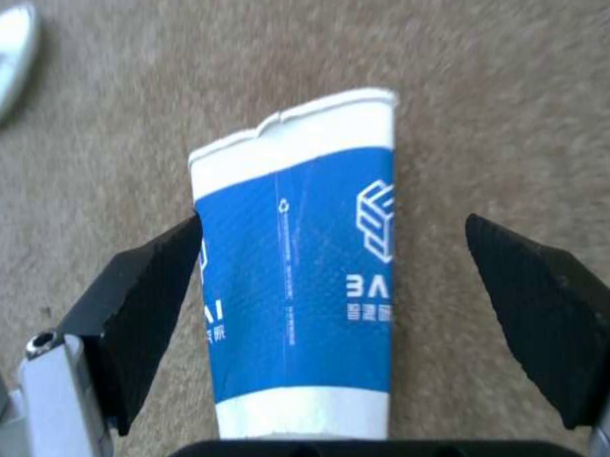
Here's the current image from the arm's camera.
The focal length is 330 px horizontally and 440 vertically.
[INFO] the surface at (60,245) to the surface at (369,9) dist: 0.270 metres.
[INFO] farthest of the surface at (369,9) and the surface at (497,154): The surface at (369,9).
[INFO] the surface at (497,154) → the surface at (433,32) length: 0.064 metres.
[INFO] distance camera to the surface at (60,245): 0.261 metres.
